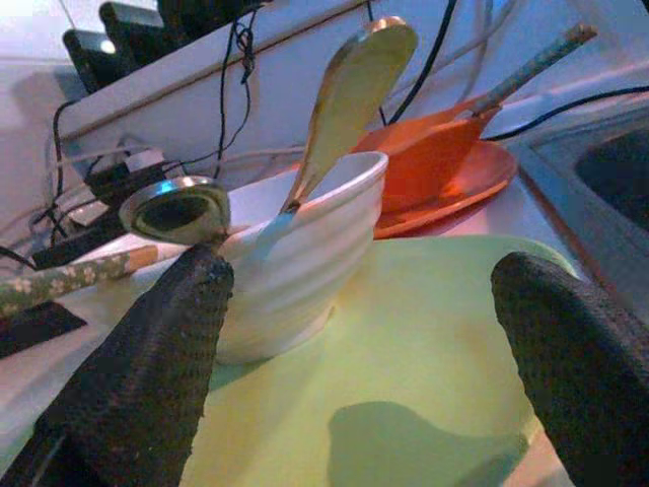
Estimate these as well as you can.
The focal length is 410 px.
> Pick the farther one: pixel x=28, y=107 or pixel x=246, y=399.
It's pixel x=28, y=107.
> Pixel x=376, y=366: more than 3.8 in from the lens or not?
Yep
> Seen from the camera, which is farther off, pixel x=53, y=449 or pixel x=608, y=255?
It would be pixel x=608, y=255.
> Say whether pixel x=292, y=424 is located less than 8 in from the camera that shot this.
Yep
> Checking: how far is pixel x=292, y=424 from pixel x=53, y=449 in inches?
It's about 4.1 in.
